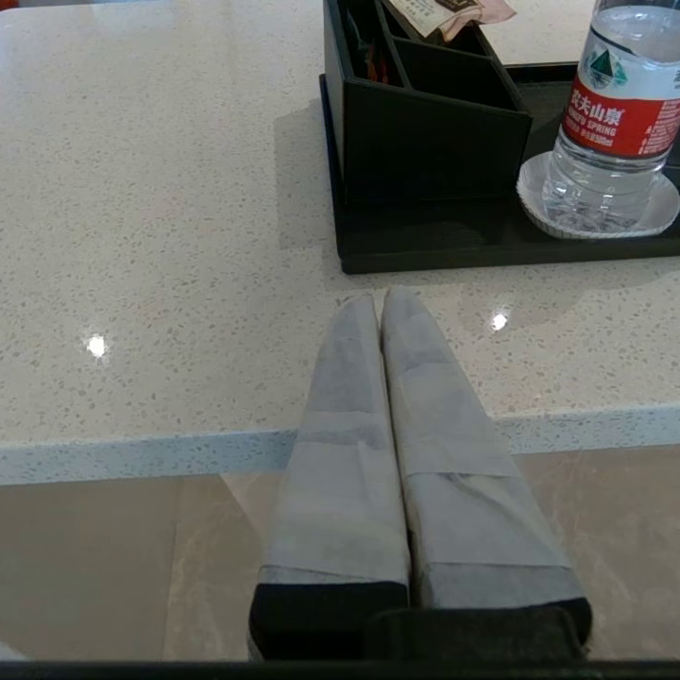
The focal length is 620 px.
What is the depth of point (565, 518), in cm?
118.9
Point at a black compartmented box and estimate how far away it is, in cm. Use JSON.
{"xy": [428, 157], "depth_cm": 39.3}
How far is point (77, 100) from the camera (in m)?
0.55
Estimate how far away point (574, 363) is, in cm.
33.0
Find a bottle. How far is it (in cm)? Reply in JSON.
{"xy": [650, 41], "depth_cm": 30.0}
